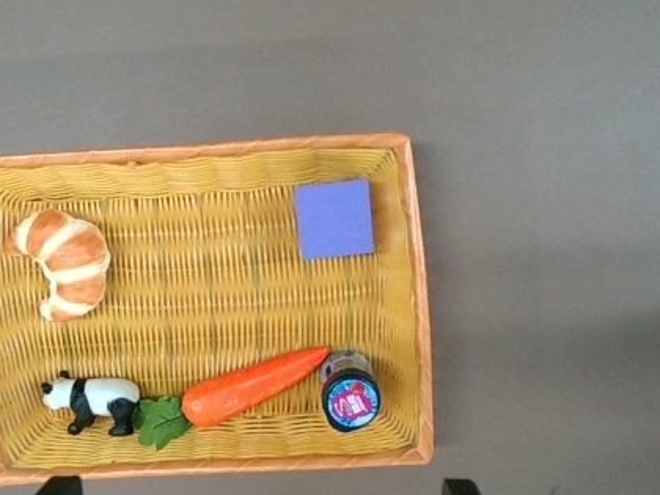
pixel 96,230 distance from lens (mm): 532
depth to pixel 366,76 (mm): 564
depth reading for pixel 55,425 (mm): 554
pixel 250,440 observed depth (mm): 543
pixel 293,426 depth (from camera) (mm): 559
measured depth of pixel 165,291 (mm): 564
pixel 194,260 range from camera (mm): 564
